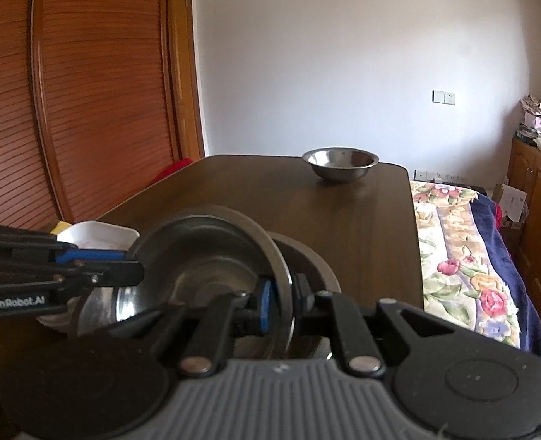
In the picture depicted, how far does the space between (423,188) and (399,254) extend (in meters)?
1.046

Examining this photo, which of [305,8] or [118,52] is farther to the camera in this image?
[305,8]

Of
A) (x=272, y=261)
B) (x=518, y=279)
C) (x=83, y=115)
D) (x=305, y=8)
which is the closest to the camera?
(x=272, y=261)

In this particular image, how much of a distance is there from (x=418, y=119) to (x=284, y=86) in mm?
983

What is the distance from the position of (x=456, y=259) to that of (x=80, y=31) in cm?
149.9

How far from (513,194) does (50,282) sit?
2.043m

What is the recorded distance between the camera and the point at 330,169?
44.0cm

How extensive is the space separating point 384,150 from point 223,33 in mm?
1535

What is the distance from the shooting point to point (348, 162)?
1.611ft

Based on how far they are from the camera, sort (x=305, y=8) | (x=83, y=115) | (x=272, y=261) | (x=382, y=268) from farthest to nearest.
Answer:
1. (x=305, y=8)
2. (x=83, y=115)
3. (x=382, y=268)
4. (x=272, y=261)

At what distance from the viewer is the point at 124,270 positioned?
16.8 cm

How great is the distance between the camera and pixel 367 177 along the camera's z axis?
48.1 centimetres

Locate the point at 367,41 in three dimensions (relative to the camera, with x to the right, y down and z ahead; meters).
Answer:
(0.631, -1.183, 1.550)

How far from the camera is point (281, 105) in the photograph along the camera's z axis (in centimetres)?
200.5

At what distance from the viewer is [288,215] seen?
0.380m

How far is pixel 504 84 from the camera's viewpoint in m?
1.258

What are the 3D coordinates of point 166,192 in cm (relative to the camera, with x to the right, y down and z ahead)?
(-18.8, -4.9, 49.4)

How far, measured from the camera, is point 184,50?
1872 millimetres

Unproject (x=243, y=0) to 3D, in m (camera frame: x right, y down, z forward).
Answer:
(-0.230, -1.654, 1.700)

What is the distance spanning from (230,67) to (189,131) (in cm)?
60.4

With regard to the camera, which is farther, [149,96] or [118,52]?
[149,96]

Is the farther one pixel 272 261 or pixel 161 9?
pixel 161 9

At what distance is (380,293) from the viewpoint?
24.1 centimetres
